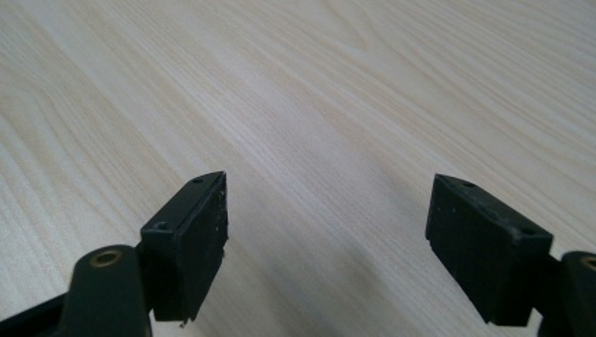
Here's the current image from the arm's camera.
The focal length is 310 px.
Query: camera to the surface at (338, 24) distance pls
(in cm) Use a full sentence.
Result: The camera sees the surface at (338, 24) at a depth of 18.8 cm.
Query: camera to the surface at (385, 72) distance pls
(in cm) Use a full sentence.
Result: The camera sees the surface at (385, 72) at a depth of 17.4 cm.
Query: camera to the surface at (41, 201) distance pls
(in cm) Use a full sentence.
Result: The camera sees the surface at (41, 201) at a depth of 12.7 cm.
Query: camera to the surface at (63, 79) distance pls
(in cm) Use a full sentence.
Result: The camera sees the surface at (63, 79) at a depth of 15.3 cm.
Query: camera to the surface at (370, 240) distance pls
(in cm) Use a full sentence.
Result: The camera sees the surface at (370, 240) at a depth of 13.2 cm.
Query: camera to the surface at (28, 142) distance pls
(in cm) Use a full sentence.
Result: The camera sees the surface at (28, 142) at a depth of 13.7 cm.
